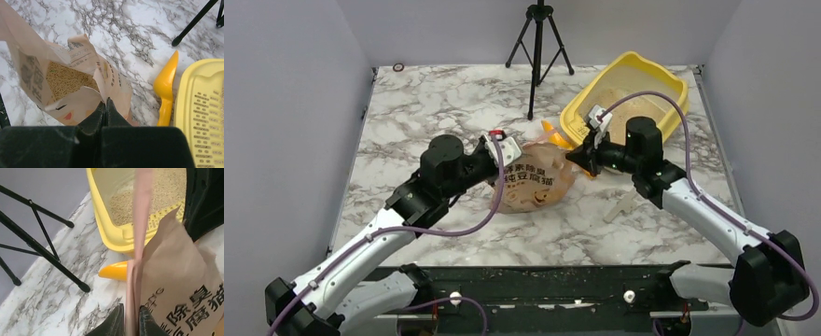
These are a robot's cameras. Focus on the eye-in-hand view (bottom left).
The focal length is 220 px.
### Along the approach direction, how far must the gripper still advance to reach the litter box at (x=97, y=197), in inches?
14.2 inches

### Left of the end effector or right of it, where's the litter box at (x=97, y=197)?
left

